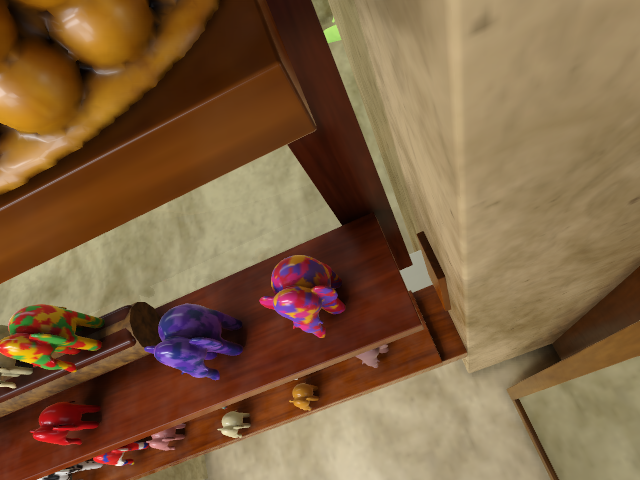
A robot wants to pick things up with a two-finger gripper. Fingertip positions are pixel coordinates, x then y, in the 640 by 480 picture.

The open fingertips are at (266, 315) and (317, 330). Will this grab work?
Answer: No

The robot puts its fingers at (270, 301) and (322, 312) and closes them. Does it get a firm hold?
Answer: Yes

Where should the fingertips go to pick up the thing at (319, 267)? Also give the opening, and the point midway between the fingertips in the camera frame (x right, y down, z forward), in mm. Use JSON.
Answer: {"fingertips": [[271, 293], [320, 258]], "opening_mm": 84, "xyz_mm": [-33, 50, 588]}

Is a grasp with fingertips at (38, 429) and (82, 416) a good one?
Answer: Yes

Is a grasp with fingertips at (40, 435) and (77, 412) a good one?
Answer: Yes

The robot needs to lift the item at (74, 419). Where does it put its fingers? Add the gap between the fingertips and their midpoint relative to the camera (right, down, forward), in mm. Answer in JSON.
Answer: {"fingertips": [[57, 447], [59, 398]], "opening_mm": 73, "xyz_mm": [-418, 291, 680]}

